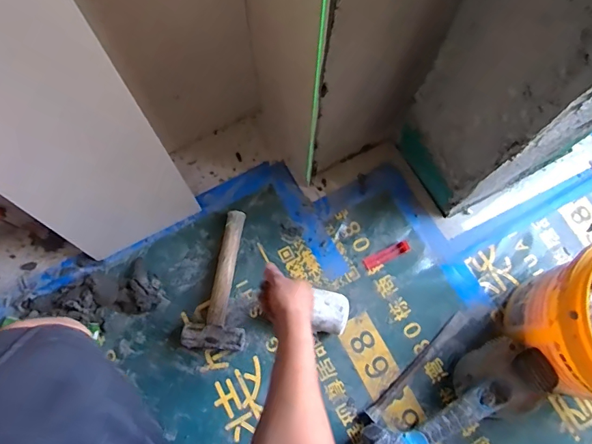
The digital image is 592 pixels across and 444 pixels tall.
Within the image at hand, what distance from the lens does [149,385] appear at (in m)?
0.717

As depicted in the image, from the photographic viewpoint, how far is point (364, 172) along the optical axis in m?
0.824

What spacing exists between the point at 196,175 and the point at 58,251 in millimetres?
285

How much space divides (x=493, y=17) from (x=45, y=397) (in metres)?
0.583

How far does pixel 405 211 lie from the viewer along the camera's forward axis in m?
0.812

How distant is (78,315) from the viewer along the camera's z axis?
718mm

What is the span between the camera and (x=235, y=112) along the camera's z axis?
82.9 centimetres

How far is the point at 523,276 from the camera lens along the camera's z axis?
0.767 m

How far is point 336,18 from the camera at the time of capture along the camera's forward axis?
1.468 feet

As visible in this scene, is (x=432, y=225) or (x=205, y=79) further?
(x=432, y=225)

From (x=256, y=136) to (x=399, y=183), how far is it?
0.978 ft

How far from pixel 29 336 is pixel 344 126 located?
1.727ft

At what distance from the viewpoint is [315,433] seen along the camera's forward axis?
43.0 cm

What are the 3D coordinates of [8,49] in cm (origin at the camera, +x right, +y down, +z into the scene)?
(-30.0, -18.0, 44.0)

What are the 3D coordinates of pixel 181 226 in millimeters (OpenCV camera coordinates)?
(-215, 8, 790)

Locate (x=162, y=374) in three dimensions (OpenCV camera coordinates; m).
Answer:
(-0.227, 0.260, 0.718)

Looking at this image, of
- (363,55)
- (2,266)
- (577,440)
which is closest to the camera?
(363,55)

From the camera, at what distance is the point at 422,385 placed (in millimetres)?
719

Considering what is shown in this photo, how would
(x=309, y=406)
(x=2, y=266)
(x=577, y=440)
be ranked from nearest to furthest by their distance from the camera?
1. (x=309, y=406)
2. (x=577, y=440)
3. (x=2, y=266)

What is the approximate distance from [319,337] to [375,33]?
0.493m

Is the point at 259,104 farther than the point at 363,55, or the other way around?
the point at 259,104

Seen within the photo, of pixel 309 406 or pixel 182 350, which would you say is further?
pixel 182 350

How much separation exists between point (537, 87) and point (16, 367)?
0.568 m
